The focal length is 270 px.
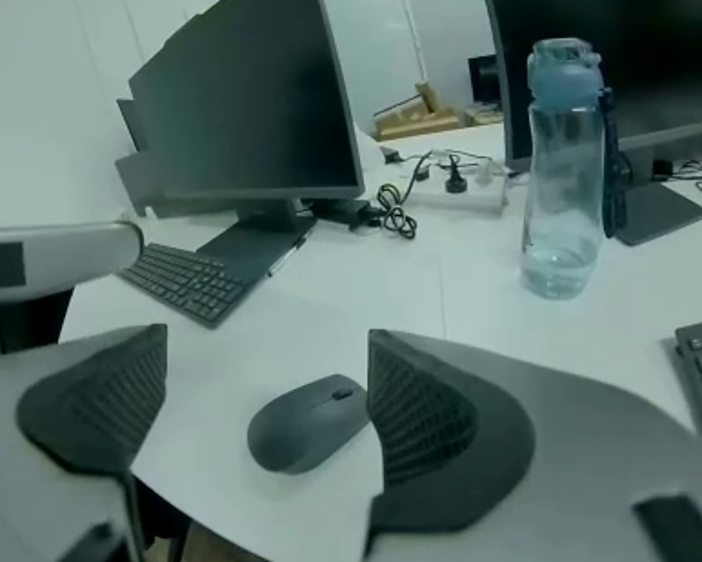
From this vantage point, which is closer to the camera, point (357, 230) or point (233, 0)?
point (233, 0)

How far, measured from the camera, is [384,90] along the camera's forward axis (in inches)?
87.34

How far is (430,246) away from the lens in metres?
0.441

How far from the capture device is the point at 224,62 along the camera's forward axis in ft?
0.941

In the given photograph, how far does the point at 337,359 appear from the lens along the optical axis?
306 millimetres

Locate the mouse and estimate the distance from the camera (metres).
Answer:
(310, 422), 0.223 metres

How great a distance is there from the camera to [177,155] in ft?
1.493

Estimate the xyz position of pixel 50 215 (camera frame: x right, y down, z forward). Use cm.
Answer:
(-111.0, -16.8, 62.0)

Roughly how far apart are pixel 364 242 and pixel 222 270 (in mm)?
250

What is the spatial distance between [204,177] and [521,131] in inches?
20.68

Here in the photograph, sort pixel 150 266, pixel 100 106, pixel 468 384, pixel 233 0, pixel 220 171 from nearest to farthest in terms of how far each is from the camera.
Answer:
pixel 468 384, pixel 233 0, pixel 220 171, pixel 150 266, pixel 100 106

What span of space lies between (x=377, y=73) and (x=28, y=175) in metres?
2.711

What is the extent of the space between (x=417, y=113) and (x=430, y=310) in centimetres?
234.9

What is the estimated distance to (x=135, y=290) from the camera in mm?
445

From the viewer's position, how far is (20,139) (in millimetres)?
430

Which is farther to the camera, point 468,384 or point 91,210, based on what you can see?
point 91,210

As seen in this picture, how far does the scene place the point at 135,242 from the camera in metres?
0.103

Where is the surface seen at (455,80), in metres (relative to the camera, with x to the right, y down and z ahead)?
(1.054, -1.678, 2.078)
